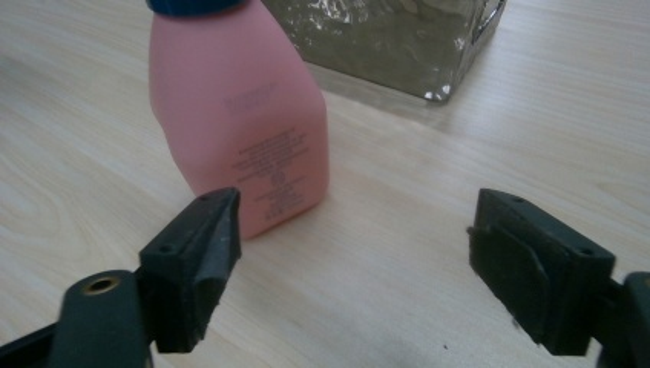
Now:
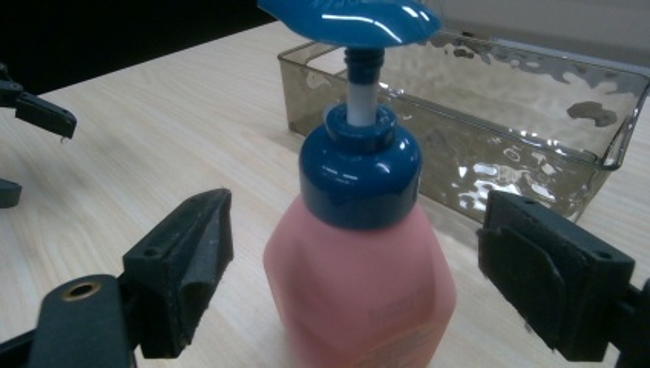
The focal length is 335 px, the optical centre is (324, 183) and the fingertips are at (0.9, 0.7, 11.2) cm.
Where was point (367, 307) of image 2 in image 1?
[222, 97]
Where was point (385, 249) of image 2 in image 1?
[229, 35]
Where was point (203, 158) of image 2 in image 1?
[113, 67]
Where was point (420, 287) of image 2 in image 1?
[273, 82]
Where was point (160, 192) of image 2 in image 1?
[70, 101]
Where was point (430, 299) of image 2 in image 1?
[288, 99]
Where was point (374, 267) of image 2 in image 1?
[225, 59]
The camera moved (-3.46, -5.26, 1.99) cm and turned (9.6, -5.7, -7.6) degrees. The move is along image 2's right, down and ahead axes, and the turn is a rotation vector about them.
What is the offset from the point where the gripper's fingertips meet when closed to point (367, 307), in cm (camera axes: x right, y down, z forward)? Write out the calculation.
In image 1: (222, 97)
Lens distortion: small
Without the rotation = (222, 97) rotated by (-9.6, 5.7, 7.6) degrees = (268, 146)
Shift in y = 146 - 307 = -161 px
Pixels from centre = 146 - 183 = -37 px
Depth = (focal length * move down - pixels from centre * move ahead) / shift = (335 * (-5.26) - (-37) * 1.99) / (-161) = (-1762.1 - (-73.63)) / (-161) = -1688.47 / (-161) = 10.5 cm
Right of the camera = (x - centre x) * depth / focal length = (367 - 324) * 10.5 / 335 = 1.3 cm
Down from the camera = (y - centre y) * depth / focal length = (307 - 183) * 10.5 / 335 = 3.9 cm
Offset = (right, down, depth) - fingertips = (1.3, 3.9, 10.5) - (0.9, 0.7, 11.2) = (0.4, 3.2, -0.7) cm
If I closed now, would that point be between the fingertips? no
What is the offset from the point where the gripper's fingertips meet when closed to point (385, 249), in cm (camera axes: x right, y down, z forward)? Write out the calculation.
In image 1: (229, 35)
Lens distortion: small
Without the rotation = (229, 35) rotated by (-9.6, 5.7, 7.6) degrees = (284, 92)
Shift in y = 92 - 249 = -157 px
Pixels from centre = 92 - 183 = -91 px
Depth = (focal length * move down - pixels from centre * move ahead) / shift = (335 * (-5.26) - (-91) * 1.99) / (-157) = (-1762.1 - (-181.09)) / (-157) = -1581.01 / (-157) = 10.1 cm
Right of the camera = (x - centre x) * depth / focal length = (385 - 324) * 10.1 / 335 = 1.8 cm
Down from the camera = (y - centre y) * depth / focal length = (249 - 183) * 10.1 / 335 = 2.0 cm
Offset = (right, down, depth) - fingertips = (1.8, 2.0, 10.1) - (0.9, 0.7, 11.2) = (0.9, 1.3, -1.1) cm
If I closed now, would that point be between the fingertips? yes
